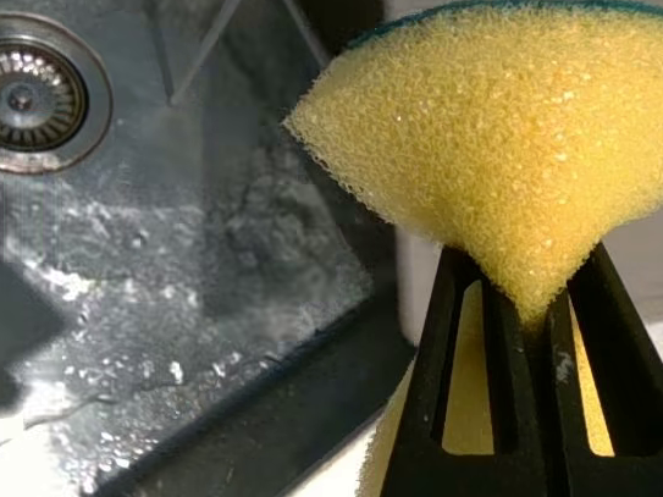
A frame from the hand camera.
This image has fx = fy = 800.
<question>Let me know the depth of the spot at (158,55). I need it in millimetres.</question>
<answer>Depth: 488 millimetres.</answer>
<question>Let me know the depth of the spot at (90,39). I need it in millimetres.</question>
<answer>Depth: 475 millimetres.</answer>
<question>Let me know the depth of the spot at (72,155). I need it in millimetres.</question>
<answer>Depth: 462 millimetres.</answer>
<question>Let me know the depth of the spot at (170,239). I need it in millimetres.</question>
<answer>Depth: 475 millimetres.</answer>
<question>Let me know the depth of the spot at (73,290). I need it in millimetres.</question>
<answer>Depth: 451 millimetres.</answer>
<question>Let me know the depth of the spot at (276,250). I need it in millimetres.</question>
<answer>Depth: 497 millimetres.</answer>
